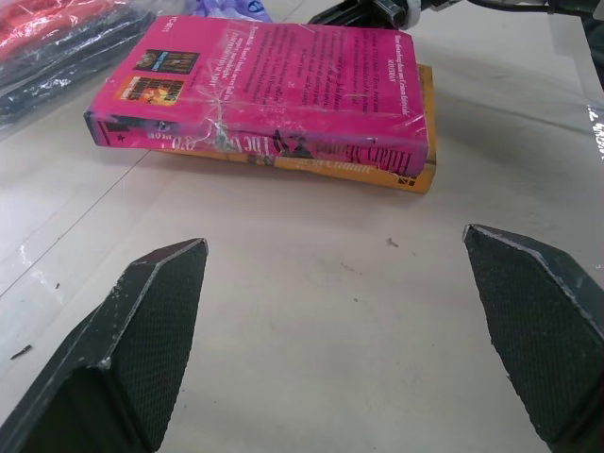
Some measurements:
**Question:** How far away does the surface at (53, 17) sit from the point where this was shot?
A) 315 mm
B) 190 mm
**Answer:** A

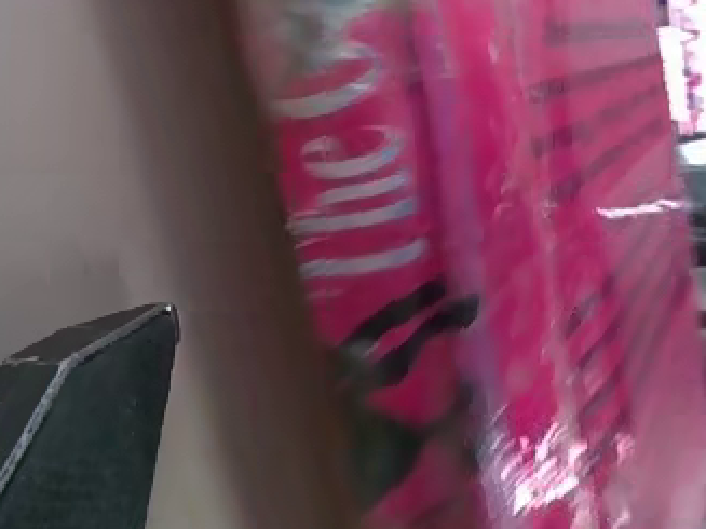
**Question:** How far away does the surface at (329, 7) sit from the point where this was shot?
A) 699 mm
B) 354 mm
C) 91 mm
D) 179 mm
**Answer:** C

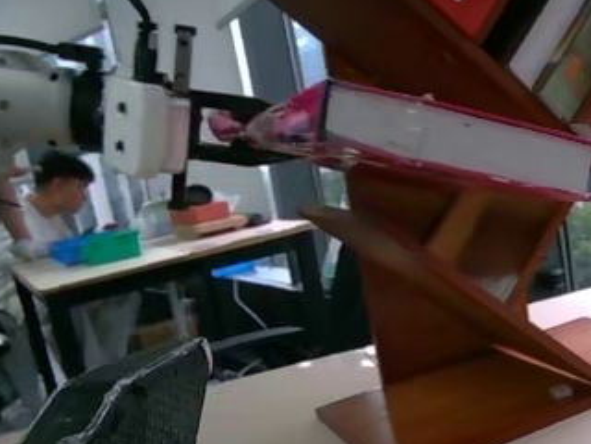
**Question:** How far away does the surface at (495, 265) sit from the point where this was shot?
A) 277 mm
B) 507 mm
**Answer:** B

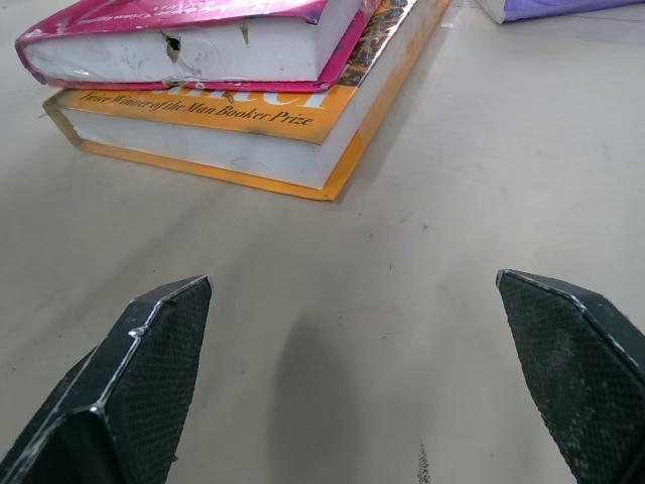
**Question:** How far away does the surface at (216, 35) sit from the point where this was shot?
A) 79 mm
B) 21 mm
C) 152 mm
D) 41 mm
**Answer:** C

